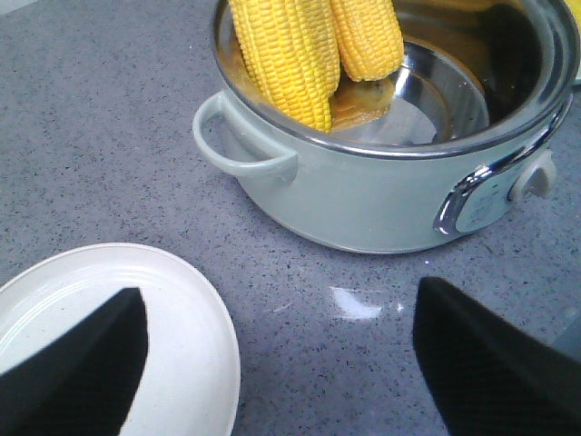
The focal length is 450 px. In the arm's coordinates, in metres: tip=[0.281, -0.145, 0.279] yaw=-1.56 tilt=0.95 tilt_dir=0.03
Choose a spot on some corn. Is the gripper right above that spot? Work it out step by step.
Corn: pixel (368, 32)
Spot straight below the gripper: (284, 416)
Error right in the picture ≈ 0.066 m
Error up in the picture ≈ 0.251 m
Picture right, in the arm's axes = (cos(yaw), sin(yaw)) = (cos(-1.56), sin(-1.56)) = (0.011, -1.000)
Picture up, in the arm's axes = (-sin(yaw), cos(yaw)) = (1.000, 0.011)
Move = error right × picture right + error up × picture up = 0.066 × (0.011, -1.000) + 0.251 × (1.000, 0.011) = (0.252, -0.063) m
Target = tip + move = (0.281, -0.145) + (0.252, -0.063) = (0.533, -0.208) m
Length of the move = √(0.252² + (-0.063)²) = 0.260 m
Lined up (within 0.02 m)? 0.260 ≥ 0.02, so no
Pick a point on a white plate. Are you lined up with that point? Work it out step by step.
White plate: pixel (188, 391)
Spot straight below the gripper: (284, 416)
Error right in the picture ≈ -0.063 m
Error up in the picture ≈ 0.015 m
Picture right, in the arm's axes = (cos(yaw), sin(yaw)) = (cos(-1.56), sin(-1.56)) = (0.011, -1.000)
Picture up, in the arm's axes = (-sin(yaw), cos(yaw)) = (1.000, 0.011)
Move = error right × picture right + error up × picture up = -0.063 × (0.011, -1.000) + 0.015 × (1.000, 0.011) = (0.014, 0.063) m
Target = tip + move = (0.281, -0.145) + (0.014, 0.063) = (0.295, -0.082) m
Length of the move = √(0.014² + 0.063²) = 0.065 m
Lined up (within 0.02 m)? 0.065 ≥ 0.02, so no
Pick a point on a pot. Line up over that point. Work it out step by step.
Pot: pixel (410, 181)
Spot straight below the gripper: (284, 416)
Error right in the picture ≈ 0.072 m
Error up in the picture ≈ 0.106 m
Picture right, in the arm's axes = (cos(yaw), sin(yaw)) = (cos(-1.56), sin(-1.56)) = (0.011, -1.000)
Picture up, in the arm's axes = (-sin(yaw), cos(yaw)) = (1.000, 0.011)
Move = error right × picture right + error up × picture up = 0.072 × (0.011, -1.000) + 0.106 × (1.000, 0.011) = (0.107, -0.071) m
Target = tip + move = (0.281, -0.145) + (0.107, -0.071) = (0.388, -0.216) m
Length of the move = √(0.107² + (-0.071)²) = 0.128 m
Lined up before the move (within 0.02 m)? 0.128 ≥ 0.02, so no
